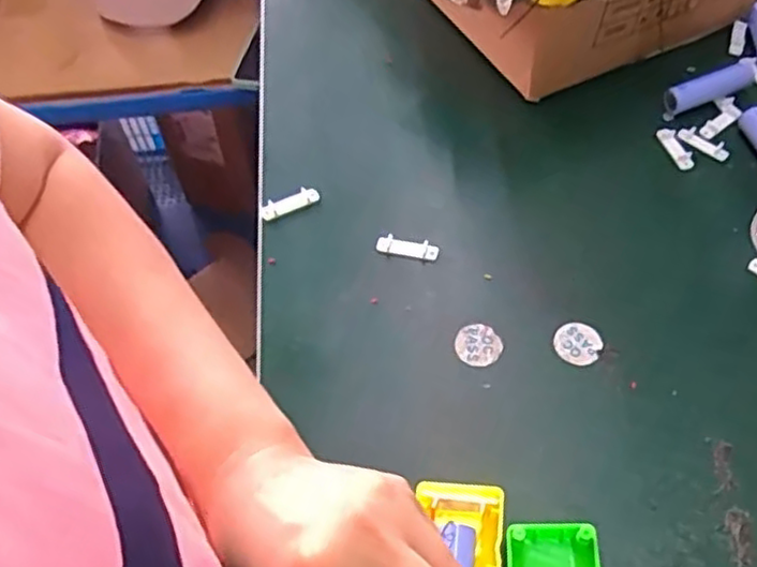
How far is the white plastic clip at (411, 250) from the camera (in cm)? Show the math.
Edges: (375, 243), (439, 254)
Real size: about 3.9 cm
Apparent size = sqrt((439 - 375)^2 + (254 - 243)^2) = 65 px
Focal length: about 720 px
Distance from the camera = focal length * real size / apparent size = 720 * 3.9 / 65 = 43.2 cm
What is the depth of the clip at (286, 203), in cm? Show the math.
Edges: (259, 217), (319, 192)
Real size: about 4.1 cm
Apparent size = sqrt((319 - 259)^2 + (217 - 192)^2) = 65 px
Distance from the camera = focal length * real size / apparent size = 720 * 4.1 / 65 = 45.4 cm
